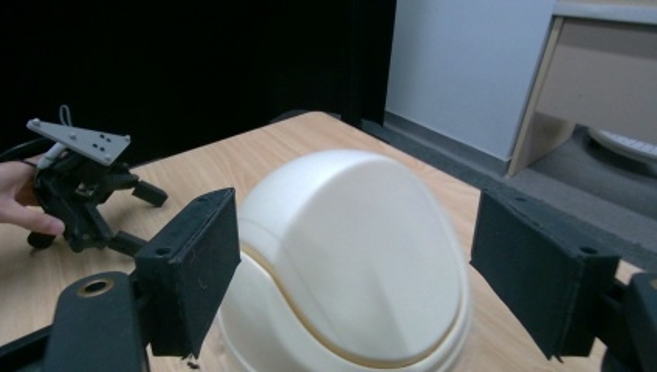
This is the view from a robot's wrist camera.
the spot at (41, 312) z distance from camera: 13 inches
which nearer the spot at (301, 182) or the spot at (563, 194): the spot at (301, 182)
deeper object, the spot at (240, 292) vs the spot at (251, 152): the spot at (251, 152)
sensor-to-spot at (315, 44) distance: 58 inches
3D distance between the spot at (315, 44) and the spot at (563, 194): 50 inches
